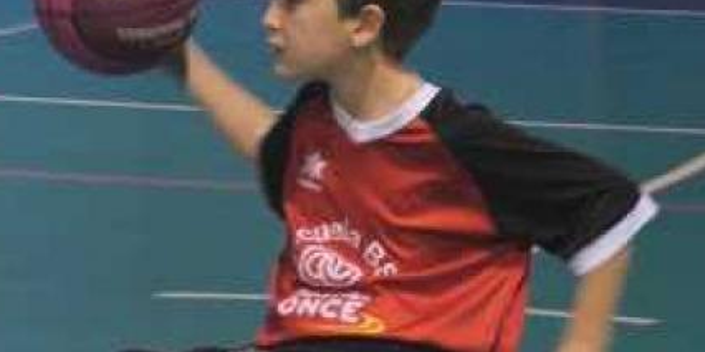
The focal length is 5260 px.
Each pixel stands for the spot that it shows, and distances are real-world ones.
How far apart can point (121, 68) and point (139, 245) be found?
23.0ft

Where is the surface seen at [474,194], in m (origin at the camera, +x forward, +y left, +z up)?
(6.42, -0.15, -0.02)

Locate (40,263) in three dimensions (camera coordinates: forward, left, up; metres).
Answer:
(13.42, 0.80, -0.22)

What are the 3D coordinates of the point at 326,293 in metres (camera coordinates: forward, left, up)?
(6.51, 0.03, -0.15)

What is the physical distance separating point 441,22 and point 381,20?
1806 cm

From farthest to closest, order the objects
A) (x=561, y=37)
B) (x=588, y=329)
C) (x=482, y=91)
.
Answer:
1. (x=561, y=37)
2. (x=482, y=91)
3. (x=588, y=329)

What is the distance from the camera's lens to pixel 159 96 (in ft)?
64.5

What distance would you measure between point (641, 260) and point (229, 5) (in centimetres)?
1190

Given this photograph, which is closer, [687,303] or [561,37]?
[687,303]

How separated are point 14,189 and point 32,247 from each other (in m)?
1.71

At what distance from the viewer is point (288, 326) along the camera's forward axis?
653 cm

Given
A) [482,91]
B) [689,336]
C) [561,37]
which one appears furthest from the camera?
[561,37]

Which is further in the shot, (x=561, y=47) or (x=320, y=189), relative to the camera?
(x=561, y=47)

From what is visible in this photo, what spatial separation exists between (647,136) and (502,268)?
455 inches

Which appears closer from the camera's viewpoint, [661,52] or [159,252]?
[159,252]

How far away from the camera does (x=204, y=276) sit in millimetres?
13120

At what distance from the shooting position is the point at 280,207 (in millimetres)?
6851

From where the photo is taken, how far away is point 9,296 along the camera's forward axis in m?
12.6

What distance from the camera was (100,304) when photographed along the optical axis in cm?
1248

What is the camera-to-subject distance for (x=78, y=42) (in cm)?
701

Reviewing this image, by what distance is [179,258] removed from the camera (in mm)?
13635

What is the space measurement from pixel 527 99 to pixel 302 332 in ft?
42.5

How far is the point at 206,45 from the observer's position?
73.4 ft
